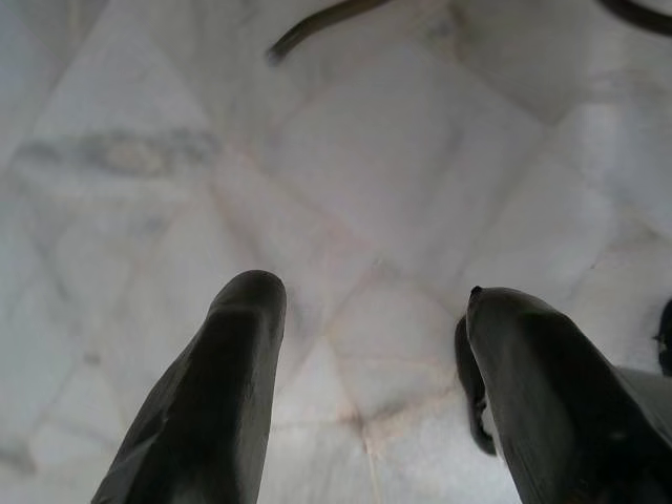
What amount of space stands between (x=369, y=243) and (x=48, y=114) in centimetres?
69.6

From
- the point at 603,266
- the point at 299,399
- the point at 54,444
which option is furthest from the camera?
the point at 54,444

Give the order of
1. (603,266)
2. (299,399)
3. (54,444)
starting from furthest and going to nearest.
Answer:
1. (54,444)
2. (299,399)
3. (603,266)

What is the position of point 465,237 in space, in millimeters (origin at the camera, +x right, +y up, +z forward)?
(183, 19, 619)

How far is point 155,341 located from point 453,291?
48.7 cm

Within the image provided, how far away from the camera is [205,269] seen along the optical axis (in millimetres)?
687

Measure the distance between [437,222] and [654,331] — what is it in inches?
12.92

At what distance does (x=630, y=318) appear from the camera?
1.906 ft

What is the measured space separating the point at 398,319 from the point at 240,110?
41.7cm

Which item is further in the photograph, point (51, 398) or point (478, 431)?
point (51, 398)

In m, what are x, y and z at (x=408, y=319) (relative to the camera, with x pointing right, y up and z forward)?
(0.102, -0.102, 0.630)

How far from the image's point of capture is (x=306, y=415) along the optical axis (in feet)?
2.148

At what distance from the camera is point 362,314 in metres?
0.642

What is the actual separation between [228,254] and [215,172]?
5.32 inches

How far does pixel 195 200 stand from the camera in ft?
2.282

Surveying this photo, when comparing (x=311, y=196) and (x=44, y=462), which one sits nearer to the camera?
(x=311, y=196)

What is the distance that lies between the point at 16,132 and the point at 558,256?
101.4cm

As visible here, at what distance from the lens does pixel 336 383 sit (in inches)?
25.48

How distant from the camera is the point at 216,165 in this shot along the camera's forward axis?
2.263 feet

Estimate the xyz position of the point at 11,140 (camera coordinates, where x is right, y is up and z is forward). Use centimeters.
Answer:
(-65.5, 22.1, 84.1)

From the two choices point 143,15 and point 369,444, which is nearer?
point 369,444

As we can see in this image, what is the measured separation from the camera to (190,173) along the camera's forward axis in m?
0.702

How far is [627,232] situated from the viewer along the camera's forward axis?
583 millimetres
